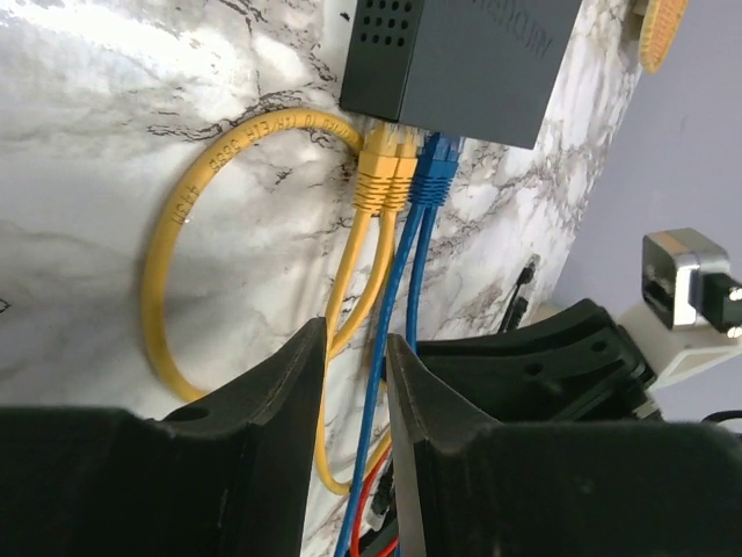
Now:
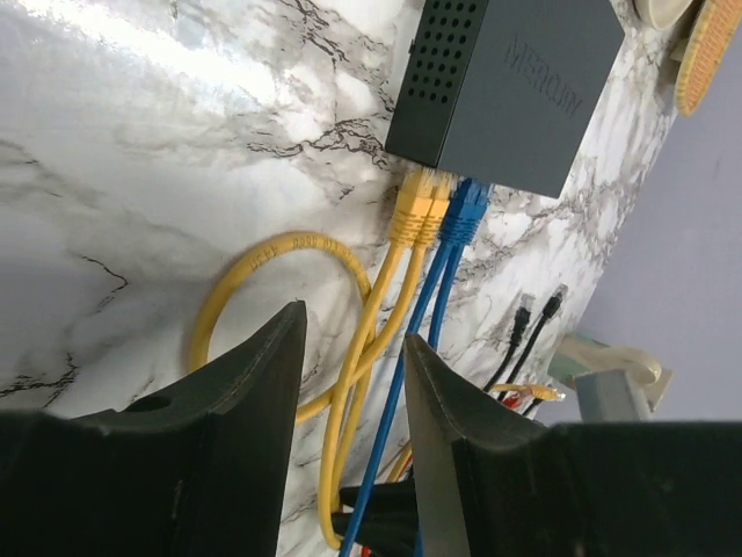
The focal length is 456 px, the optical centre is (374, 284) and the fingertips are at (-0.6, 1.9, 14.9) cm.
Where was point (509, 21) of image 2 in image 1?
out of view
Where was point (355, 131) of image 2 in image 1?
[285, 105]
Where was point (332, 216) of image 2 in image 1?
[269, 204]
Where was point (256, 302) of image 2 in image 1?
[192, 308]
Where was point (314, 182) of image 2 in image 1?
[242, 167]
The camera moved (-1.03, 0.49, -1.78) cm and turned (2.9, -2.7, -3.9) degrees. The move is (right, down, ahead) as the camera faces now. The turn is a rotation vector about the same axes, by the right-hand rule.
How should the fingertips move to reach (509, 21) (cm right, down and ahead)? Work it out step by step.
Match in image 1: out of view, so can't triangulate
Depth: about 15.9 cm
Right of the camera: about 4.8 cm
Down from the camera: about -9.3 cm
From the fingertips = (right, down, depth) - fingertips = (4.8, -9.3, 15.9) - (-0.6, 1.9, 14.9) = (5.4, -11.2, 1.0) cm
Between the fingers? no
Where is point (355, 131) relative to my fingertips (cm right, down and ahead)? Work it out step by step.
Match in image 1: (285, 105)
Lens distortion: small
Without the rotation = (285, 105) rotated by (-2.9, 2.7, 3.9) degrees = (320, 128)
Parallax in x = 320 - 355 = -35 px
Pixels from centre = 320 - 374 = -54 px
Depth = (focal length * move right - pixels from centre * move ahead) / parallax = (456 * (-1.03) - (-54) * (-1.78)) / (-35) = (-469.68 - 96.12) / (-35) = -565.8 / (-35) = 16.2 cm
Right of the camera = (x - centre x) * depth / focal length = (355 - 374) * 16.2 / 456 = -0.7 cm
Down from the camera = (y - centre y) * depth / focal length = (131 - 284) * 16.2 / 456 = -5.4 cm
From the fingertips = (right, down, depth) - fingertips = (-0.7, -5.4, 16.2) - (-0.6, 1.9, 14.9) = (-0.1, -7.3, 1.3) cm
Between the fingers? no
